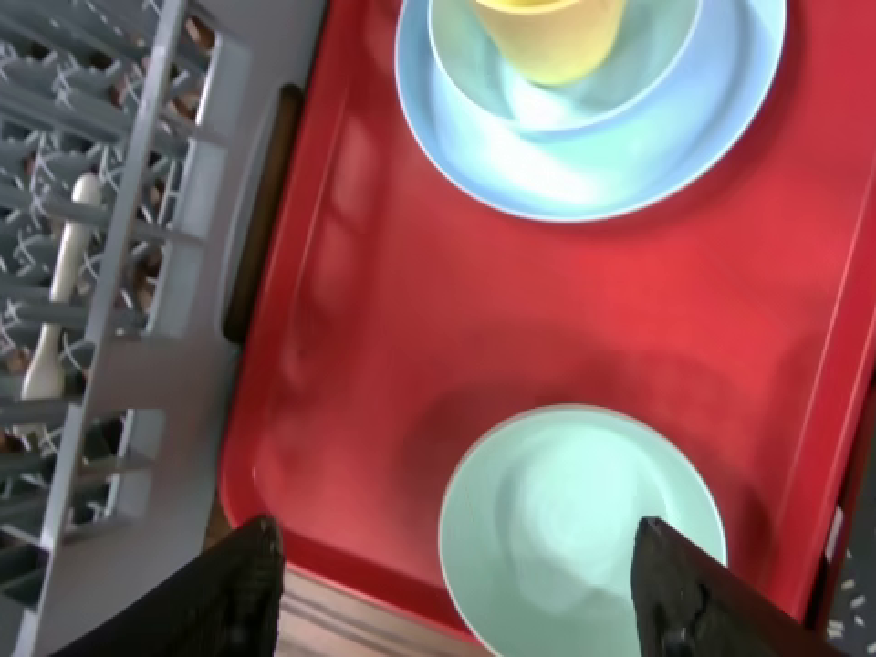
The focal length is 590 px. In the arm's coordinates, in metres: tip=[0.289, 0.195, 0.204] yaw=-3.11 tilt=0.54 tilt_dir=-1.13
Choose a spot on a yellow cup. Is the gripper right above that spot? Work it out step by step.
Yellow cup: at (553, 35)
Going straight down, the gripper lands at: (549, 425)
Gap right in the image ≈ 0.005 m
Gap up in the image ≈ 0.166 m
Image right, in the arm's axes = (cos(yaw), sin(yaw)) = (cos(-3.11), sin(-3.11)) = (-1.000, -0.032)
Image up, in the arm's axes = (-sin(yaw), cos(yaw)) = (0.032, -1.000)
Move = gap right × image right + gap up × image up = 0.005 × (-1.000, -0.032) + 0.166 × (0.032, -1.000) = (0.000, -0.166) m
New position = tip + move = (0.289, 0.195) + (0.000, -0.166) = (0.289, 0.029) m
Length of the move = √(0.000² + (-0.166)²) = 0.166 m
Lined up (within 0.02 m)? 0.166 ≥ 0.02, so no
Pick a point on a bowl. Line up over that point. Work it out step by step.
Bowl: at (568, 473)
Going straight down, the gripper lands at: (549, 425)
Gap right in the image ≈ 0.008 m
Gap up in the image ≈ -0.024 m
Image right, in the arm's axes = (cos(yaw), sin(yaw)) = (cos(-3.11), sin(-3.11)) = (-1.000, -0.032)
Image up, in the arm's axes = (-sin(yaw), cos(yaw)) = (0.032, -1.000)
Move = gap right × image right + gap up × image up = 0.008 × (-1.000, -0.032) + (-0.024) × (0.032, -1.000) = (-0.009, 0.024) m
New position = tip + move = (0.289, 0.195) + (-0.009, 0.024) = (0.280, 0.219) m
Length of the move = √((-0.009)² + 0.024²) = 0.026 m
Lined up already (within 0.02 m)? 0.026 ≥ 0.02, so no
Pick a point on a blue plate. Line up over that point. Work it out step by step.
Blue plate: at (584, 176)
Going straight down, the gripper lands at: (549, 425)
Gap right in the image ≈ 0.016 m
Gap up in the image ≈ 0.123 m
Image right, in the arm's axes = (cos(yaw), sin(yaw)) = (cos(-3.11), sin(-3.11)) = (-1.000, -0.032)
Image up, in the arm's axes = (-sin(yaw), cos(yaw)) = (0.032, -1.000)
Move = gap right × image right + gap up × image up = 0.016 × (-1.000, -0.032) + 0.123 × (0.032, -1.000) = (-0.012, -0.124) m
New position = tip + move = (0.289, 0.195) + (-0.012, -0.124) = (0.277, 0.071) m
Length of the move = √((-0.012)² + (-0.124)²) = 0.125 m
Lined up already (within 0.02 m)? 0.125 ≥ 0.02, so no
